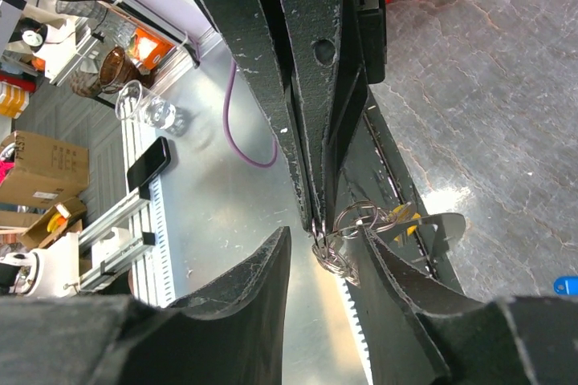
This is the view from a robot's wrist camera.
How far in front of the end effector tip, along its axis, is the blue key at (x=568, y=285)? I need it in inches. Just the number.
2.6

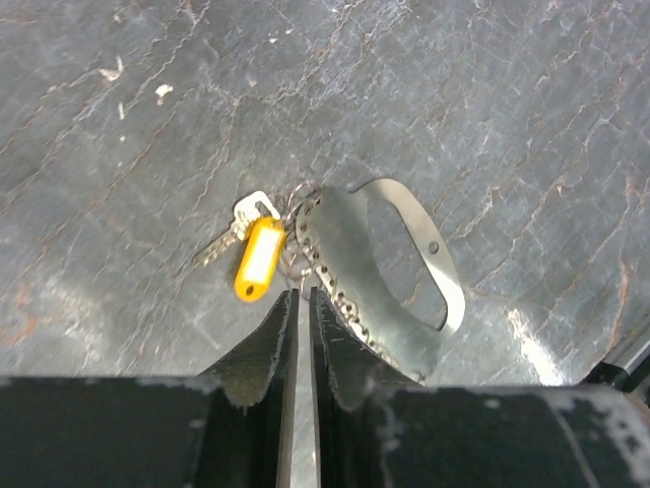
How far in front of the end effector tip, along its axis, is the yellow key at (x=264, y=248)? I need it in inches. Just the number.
2.9

